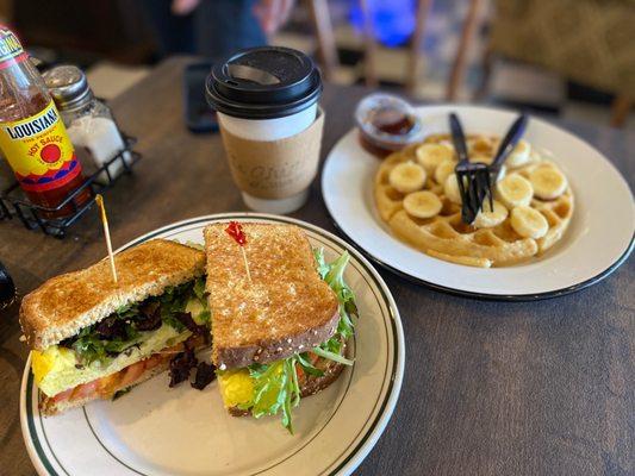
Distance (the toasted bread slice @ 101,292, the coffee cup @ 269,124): 15.6 cm.
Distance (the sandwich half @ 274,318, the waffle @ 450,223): 17.5 cm.
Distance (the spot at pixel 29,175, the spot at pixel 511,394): 34.7 cm.
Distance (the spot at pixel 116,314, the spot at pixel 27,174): 11.6 cm.
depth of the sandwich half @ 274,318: 39.3 cm.
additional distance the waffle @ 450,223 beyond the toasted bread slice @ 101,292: 9.0 cm.
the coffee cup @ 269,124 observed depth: 44.6 cm.
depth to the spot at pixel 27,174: 44.3 cm.
